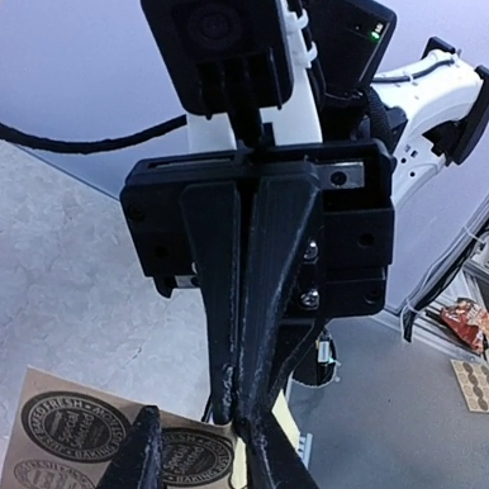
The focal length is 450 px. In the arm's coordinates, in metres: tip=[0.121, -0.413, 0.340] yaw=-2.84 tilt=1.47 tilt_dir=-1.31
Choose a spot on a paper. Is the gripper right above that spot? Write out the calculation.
Paper: pixel (69, 430)
Where the gripper would land: (198, 429)
Offset right in the image ≈ -0.028 m
Offset up in the image ≈ -0.001 m
Image right, in the arm's axes = (cos(yaw), sin(yaw)) = (cos(-2.84), sin(-2.84)) = (-0.955, -0.297)
Image up, in the arm's axes = (-sin(yaw), cos(yaw)) = (0.297, -0.955)
Move = offset right · image right + offset up · image up = -0.028 · (-0.955, -0.297) + (-0.001) · (0.297, -0.955) = (0.026, 0.009) m
Goal = tip + move = (0.121, -0.413) + (0.026, 0.009) = (0.147, -0.404) m
Distance to move = √(0.026² + 0.009²) = 0.028 m
Lined up (within 0.02 m)? 0.028 ≥ 0.02, so no
